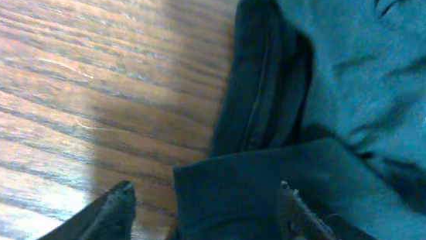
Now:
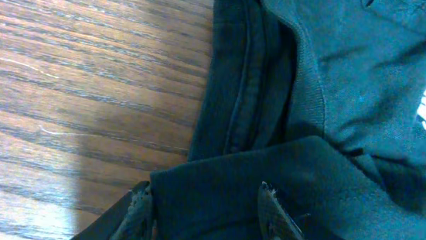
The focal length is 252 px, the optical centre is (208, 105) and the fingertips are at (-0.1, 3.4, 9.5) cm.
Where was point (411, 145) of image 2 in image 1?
[421, 152]
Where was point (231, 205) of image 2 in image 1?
[248, 200]
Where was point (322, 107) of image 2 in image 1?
[335, 111]
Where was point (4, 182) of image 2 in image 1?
[44, 169]
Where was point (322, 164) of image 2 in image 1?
[338, 165]
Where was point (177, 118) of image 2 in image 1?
[198, 118]
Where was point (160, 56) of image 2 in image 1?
[184, 60]
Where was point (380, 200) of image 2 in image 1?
[392, 200]
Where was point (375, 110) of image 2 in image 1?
[385, 116]
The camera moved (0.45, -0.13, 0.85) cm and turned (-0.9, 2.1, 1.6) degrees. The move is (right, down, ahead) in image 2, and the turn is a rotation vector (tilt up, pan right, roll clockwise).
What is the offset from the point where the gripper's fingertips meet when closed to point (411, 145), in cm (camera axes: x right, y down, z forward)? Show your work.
Match in image 1: (421, 152)
Lens distortion: small
With the camera's turn undone = (421, 152) rotated by (0.9, -2.1, -1.6) degrees = (406, 141)
Parallax in x = 406 - 411 = -5 px, too small to triangulate
Depth ~ 11.1 cm
Right of the camera ~ 9.1 cm
Down from the camera ~ 1.8 cm
Offset = (right, down, depth) - fingertips = (9.1, 1.8, 11.1) - (-0.1, 3.4, 9.5) = (9.2, -1.6, 1.6) cm
Would closing now pinch that exact spot? no
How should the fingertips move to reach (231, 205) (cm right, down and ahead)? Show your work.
Match in image 1: (248, 200)
Lens distortion: small
With the camera's turn undone = (248, 200) rotated by (0.9, -2.1, -1.6) degrees = (241, 194)
Parallax in y = 194 - 205 = -11 px
Pixels from centre = 194 - 105 = 89 px
Depth = (focal length * move down - pixels from centre * move ahead) / parallax = (252 * (-0.13) - 89 * 0.85) / (-11) = (-32.76 - 75.65) / (-11) = -108.41 / (-11) = 9.9 cm
Right of the camera = (x - centre x) * depth / focal length = (231 - 208) * 9.9 / 252 = 0.9 cm
Down from the camera = (y - centre y) * depth / focal length = (205 - 105) * 9.9 / 252 = 3.9 cm
Offset = (right, down, depth) - fingertips = (0.9, 3.9, 9.9) - (-0.1, 3.4, 9.5) = (1.0, 0.5, 0.4) cm
Would closing now pinch that exact spot? yes
